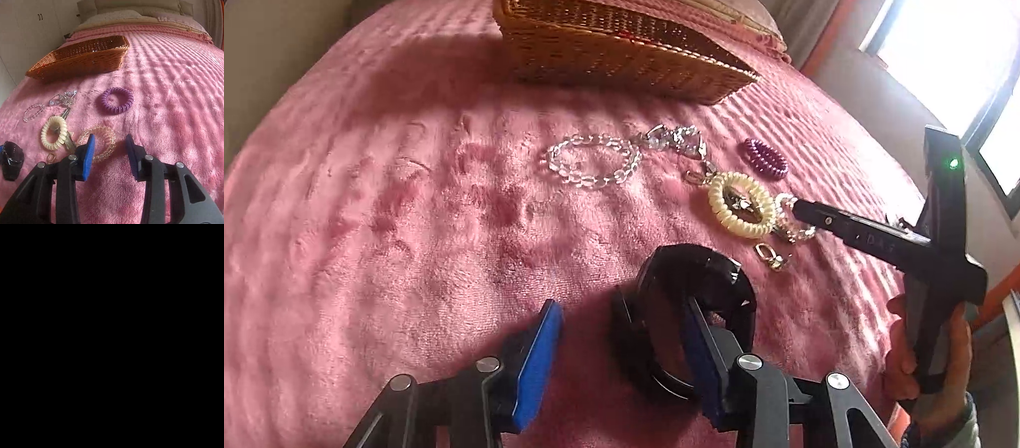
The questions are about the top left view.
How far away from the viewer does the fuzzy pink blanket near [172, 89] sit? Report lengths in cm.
about 17.4 centimeters

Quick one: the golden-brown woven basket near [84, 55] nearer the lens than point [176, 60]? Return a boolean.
true

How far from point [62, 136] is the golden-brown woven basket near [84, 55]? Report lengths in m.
about 0.152 meters

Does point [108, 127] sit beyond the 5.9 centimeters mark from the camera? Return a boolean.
true

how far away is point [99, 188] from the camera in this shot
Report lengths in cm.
about 9.4 centimeters

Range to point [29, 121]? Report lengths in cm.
about 17.8 centimeters

